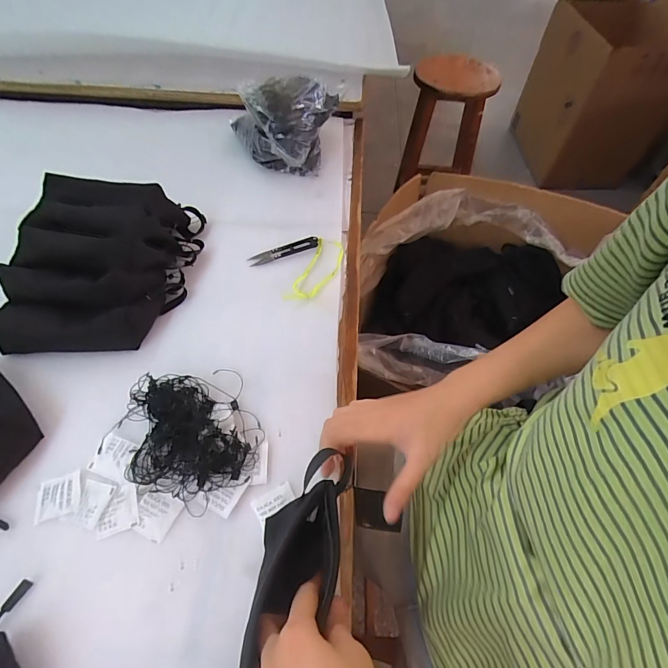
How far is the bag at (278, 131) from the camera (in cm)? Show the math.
Edge pixels: (297, 75), (269, 169)
Actual span ≈ 16.0 cm
Apparent span = √((297 − 269)² + (169 − 75)²) = 98 px
Focal length ≈ 390 px
Depth = focal length × actual span / apparent span = 390 × 16.0 / 98 = 63.7 cm
